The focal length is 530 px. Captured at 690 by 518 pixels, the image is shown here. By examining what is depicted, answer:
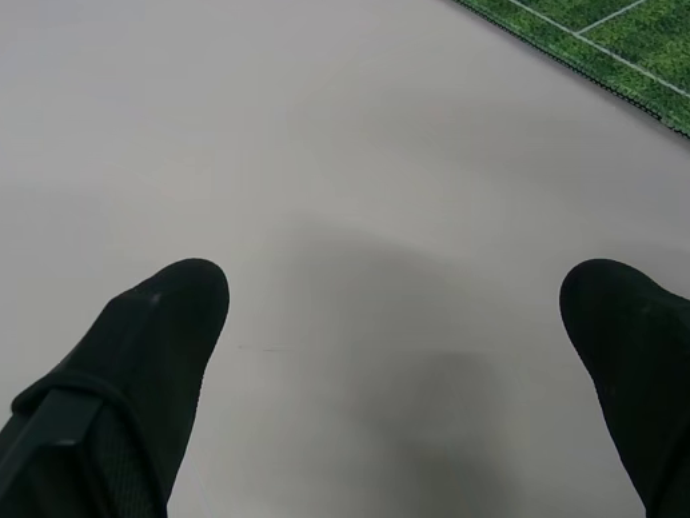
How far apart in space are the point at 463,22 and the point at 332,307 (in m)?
0.140

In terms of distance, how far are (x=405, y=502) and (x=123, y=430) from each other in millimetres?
65

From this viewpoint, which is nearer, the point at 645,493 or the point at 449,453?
the point at 645,493

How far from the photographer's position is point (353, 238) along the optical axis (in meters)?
0.151

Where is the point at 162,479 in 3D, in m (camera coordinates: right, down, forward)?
(-0.024, 0.029, 0.070)

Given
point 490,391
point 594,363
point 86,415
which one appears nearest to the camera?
point 86,415

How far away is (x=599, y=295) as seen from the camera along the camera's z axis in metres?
0.089

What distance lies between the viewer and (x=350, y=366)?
0.127 m

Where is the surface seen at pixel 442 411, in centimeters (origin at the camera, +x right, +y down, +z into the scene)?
(2.2, 3.4, 11.6)

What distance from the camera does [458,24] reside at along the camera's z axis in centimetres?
20.9

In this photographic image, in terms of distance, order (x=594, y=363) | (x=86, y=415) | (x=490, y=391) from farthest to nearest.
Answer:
(x=490, y=391), (x=594, y=363), (x=86, y=415)

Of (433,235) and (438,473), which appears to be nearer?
(438,473)

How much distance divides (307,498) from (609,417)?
2.45 inches

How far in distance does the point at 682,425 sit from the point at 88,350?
0.250 feet

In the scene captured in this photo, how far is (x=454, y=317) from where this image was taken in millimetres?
130

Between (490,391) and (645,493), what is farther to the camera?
(490,391)

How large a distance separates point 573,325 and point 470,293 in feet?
0.126

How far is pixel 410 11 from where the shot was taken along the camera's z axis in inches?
8.61

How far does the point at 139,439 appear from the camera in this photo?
0.213 ft

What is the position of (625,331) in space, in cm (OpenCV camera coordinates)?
(4.4, 1.1, 8.0)

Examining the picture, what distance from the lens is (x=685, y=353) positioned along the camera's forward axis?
6.7cm

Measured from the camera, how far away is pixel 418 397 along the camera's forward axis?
0.393 ft

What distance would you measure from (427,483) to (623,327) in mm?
53
